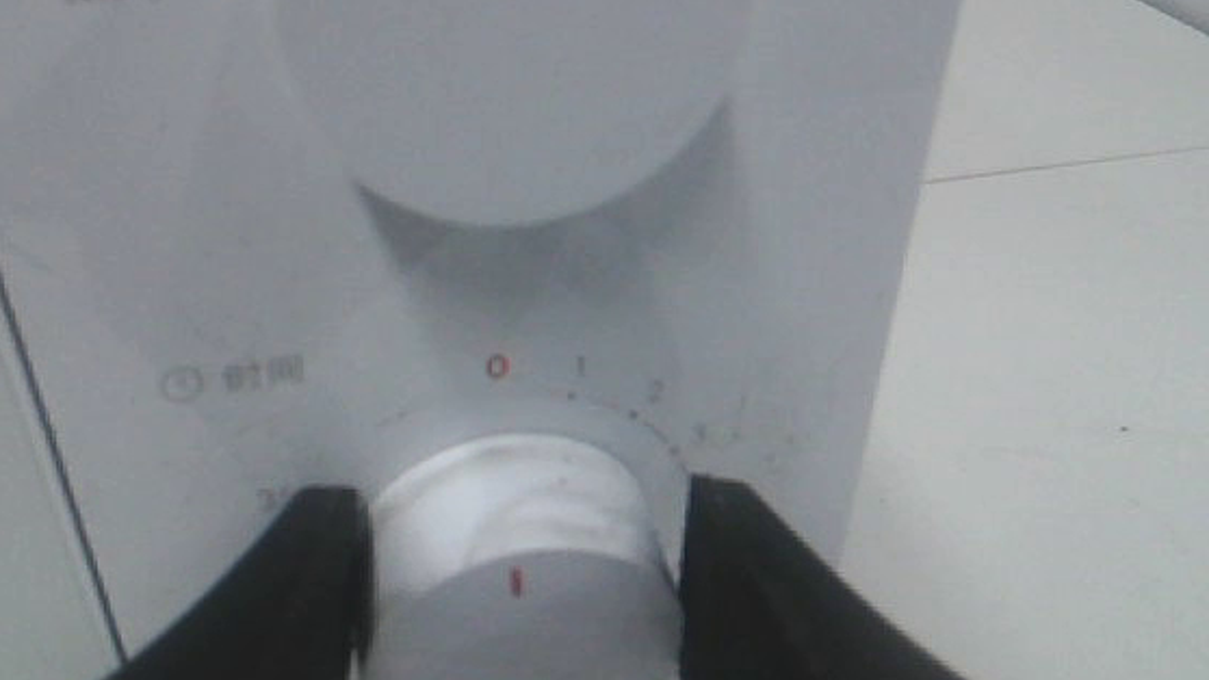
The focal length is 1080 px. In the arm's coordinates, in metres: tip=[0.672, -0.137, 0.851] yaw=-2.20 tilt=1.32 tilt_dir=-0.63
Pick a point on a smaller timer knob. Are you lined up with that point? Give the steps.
Smaller timer knob: at (516, 637)
Spot straight below the gripper: (518, 561)
Error right in the picture ≈ -0.001 m
Error up in the picture ≈ -0.007 m
Picture right, in the arm's axes = (cos(yaw), sin(yaw)) = (cos(-2.20), sin(-2.20)) = (-0.589, -0.808)
Picture up, in the arm's axes = (-sin(yaw), cos(yaw)) = (0.808, -0.589)
Move = error right × picture right + error up × picture up = -0.001 × (-0.589, -0.808) + (-0.007) × (0.808, -0.589) = (-0.005, 0.005) m
Goal = tip + move = (0.672, -0.137) + (-0.005, 0.005) = (0.667, -0.132) m
Length of the move = √((-0.005)² + 0.005²) = 0.007 m
Lined up (within 0.02 m)? 0.007 < 0.02, so yes
